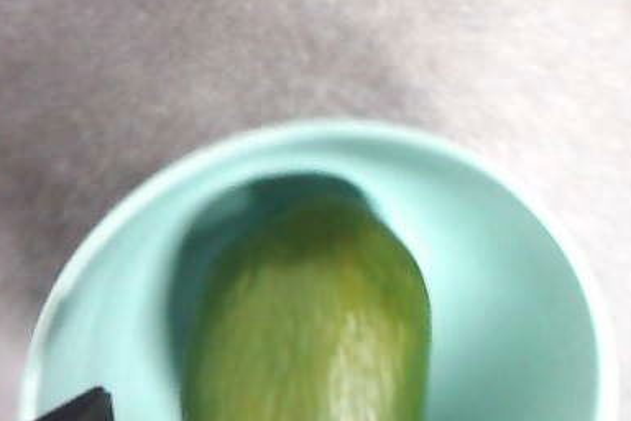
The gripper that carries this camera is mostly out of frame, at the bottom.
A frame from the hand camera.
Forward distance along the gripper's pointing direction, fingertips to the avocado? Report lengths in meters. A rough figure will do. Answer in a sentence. The avocado is 0.03 meters ahead.
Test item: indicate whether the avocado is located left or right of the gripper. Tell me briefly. Left!
